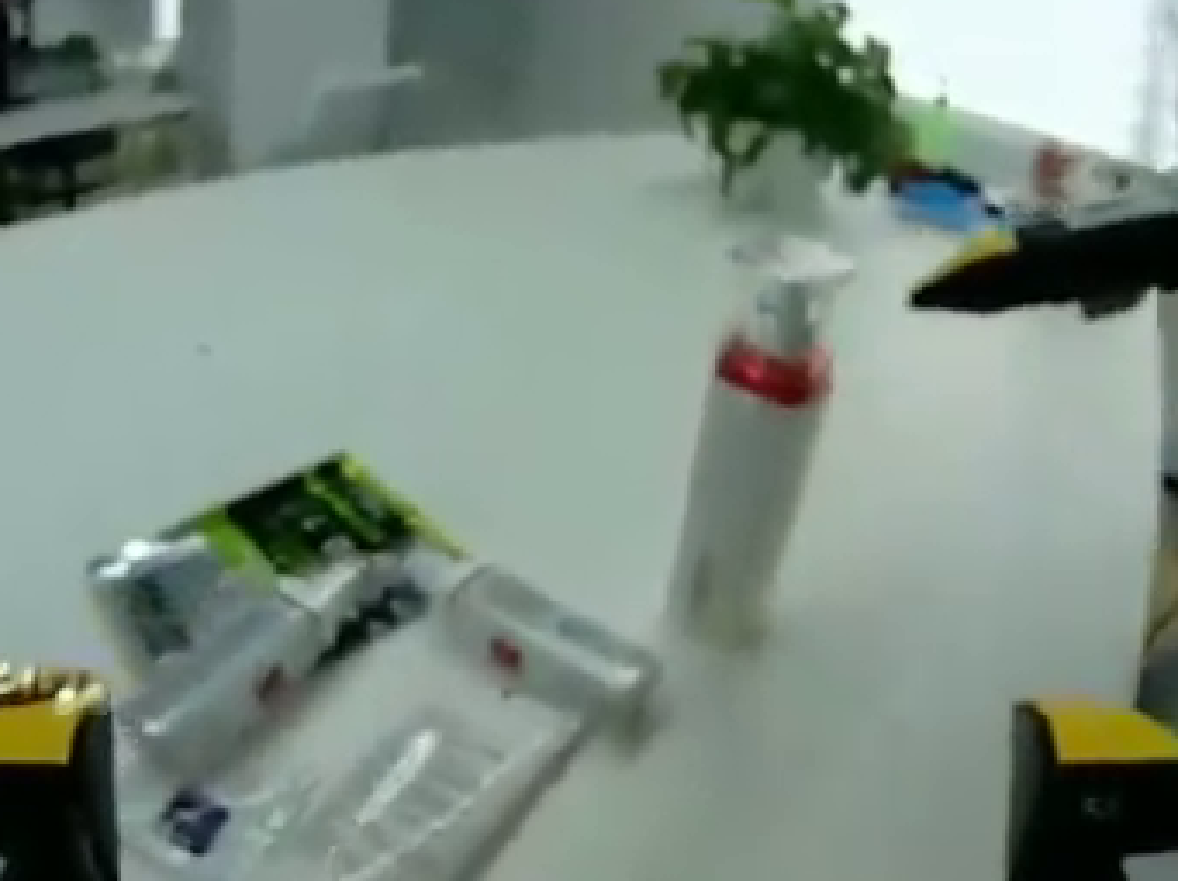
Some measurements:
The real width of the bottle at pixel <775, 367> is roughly 0.042 m.
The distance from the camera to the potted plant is 0.922 m.
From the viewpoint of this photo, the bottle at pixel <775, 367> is 0.245 m away.
